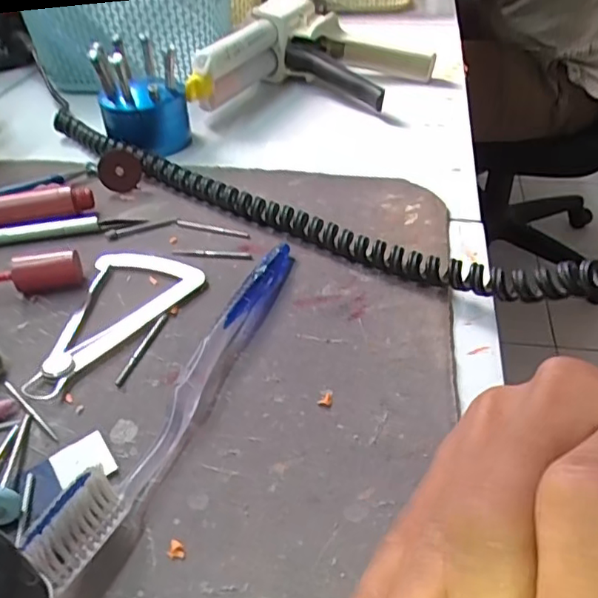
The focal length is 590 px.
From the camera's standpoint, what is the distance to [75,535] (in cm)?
17.4

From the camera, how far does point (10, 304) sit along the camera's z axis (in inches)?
11.24

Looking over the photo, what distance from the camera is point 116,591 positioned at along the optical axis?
0.582ft

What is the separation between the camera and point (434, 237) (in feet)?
1.033

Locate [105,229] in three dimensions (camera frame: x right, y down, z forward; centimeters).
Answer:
(-10.9, -3.9, 33.2)

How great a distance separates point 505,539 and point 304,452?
0.391 ft

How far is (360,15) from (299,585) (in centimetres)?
63.1

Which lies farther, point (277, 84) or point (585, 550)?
point (277, 84)

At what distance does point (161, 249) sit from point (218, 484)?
5.94 inches

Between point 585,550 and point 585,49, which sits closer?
point 585,550

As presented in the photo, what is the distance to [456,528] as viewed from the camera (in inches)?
4.17

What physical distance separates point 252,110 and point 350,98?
0.348 ft

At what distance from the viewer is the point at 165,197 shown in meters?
0.361

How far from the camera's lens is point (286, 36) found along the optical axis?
477mm

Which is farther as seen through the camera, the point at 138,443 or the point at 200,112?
the point at 200,112

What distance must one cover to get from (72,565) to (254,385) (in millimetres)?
94

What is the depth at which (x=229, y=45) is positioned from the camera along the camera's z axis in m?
0.429

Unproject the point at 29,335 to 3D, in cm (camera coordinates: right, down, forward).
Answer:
(-12.2, 1.7, 26.8)

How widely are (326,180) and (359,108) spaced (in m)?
0.122

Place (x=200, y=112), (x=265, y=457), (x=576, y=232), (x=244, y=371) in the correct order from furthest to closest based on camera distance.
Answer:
(x=576, y=232)
(x=200, y=112)
(x=244, y=371)
(x=265, y=457)

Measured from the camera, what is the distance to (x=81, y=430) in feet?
0.731

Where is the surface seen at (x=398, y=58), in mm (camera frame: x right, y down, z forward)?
(85, -206, 505)

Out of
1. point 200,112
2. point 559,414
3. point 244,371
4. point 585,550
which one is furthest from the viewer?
point 200,112
